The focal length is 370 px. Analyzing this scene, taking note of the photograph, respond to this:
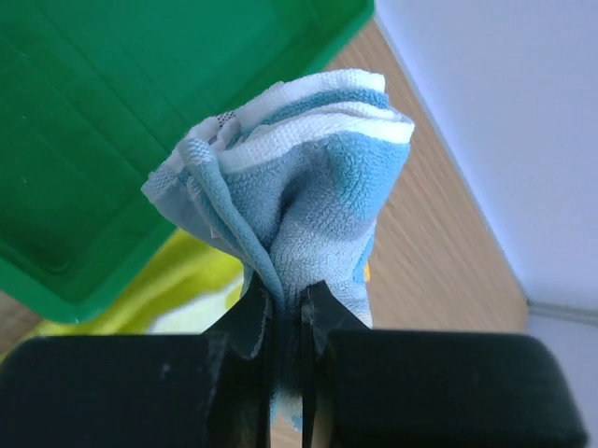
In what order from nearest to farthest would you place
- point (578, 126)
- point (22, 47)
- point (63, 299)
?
point (63, 299) → point (22, 47) → point (578, 126)

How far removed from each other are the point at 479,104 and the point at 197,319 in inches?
18.10

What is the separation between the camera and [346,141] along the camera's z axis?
10.2 cm

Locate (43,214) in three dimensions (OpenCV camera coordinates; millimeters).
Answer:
(-160, -7, 227)

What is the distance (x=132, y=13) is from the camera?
25.7 centimetres

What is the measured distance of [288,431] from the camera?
369 millimetres

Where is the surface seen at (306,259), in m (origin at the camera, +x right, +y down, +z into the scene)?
(0.002, 0.010, 0.111)

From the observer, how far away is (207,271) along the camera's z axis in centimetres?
29.8

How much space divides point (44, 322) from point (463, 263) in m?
0.601

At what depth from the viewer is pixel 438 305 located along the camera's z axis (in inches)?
22.53

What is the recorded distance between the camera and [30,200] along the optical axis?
0.730 feet

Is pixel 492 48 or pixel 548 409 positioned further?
pixel 492 48

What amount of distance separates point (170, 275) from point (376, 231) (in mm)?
271

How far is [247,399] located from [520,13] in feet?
1.590

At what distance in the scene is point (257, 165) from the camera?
3.92 inches

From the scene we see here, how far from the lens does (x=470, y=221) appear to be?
2.128ft

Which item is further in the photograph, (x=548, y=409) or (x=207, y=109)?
(x=207, y=109)

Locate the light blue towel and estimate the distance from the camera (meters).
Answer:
[299,187], 0.109 meters
